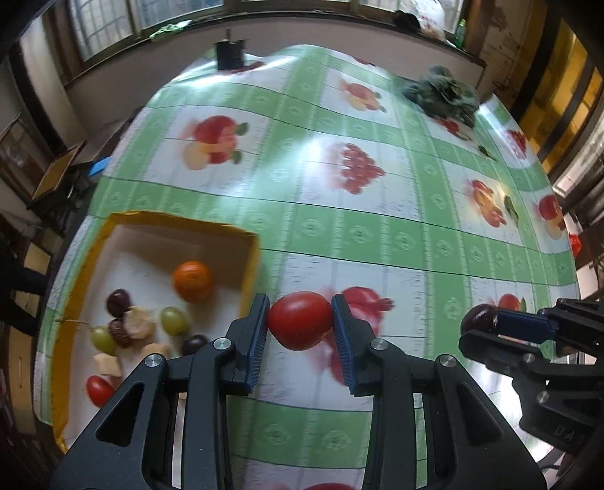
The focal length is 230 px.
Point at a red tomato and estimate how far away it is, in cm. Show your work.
Position in the image: (301, 317)
Edges: (278, 341), (323, 296)
Span in pixels = sqrt((323 - 278)^2 + (341 - 296)^2) = 64 px
Actual span: about 3.0 cm
Distance = focal length * actual span / span in pixels = 230 * 3.0 / 64 = 10.8 cm
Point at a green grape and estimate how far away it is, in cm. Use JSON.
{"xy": [174, 323], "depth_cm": 16.5}
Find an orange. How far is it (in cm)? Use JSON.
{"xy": [191, 278], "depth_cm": 17.2}
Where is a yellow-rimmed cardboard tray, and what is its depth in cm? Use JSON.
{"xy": [137, 249], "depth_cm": 21.0}
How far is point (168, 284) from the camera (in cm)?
19.7
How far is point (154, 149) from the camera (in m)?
0.250
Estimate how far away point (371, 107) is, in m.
0.350
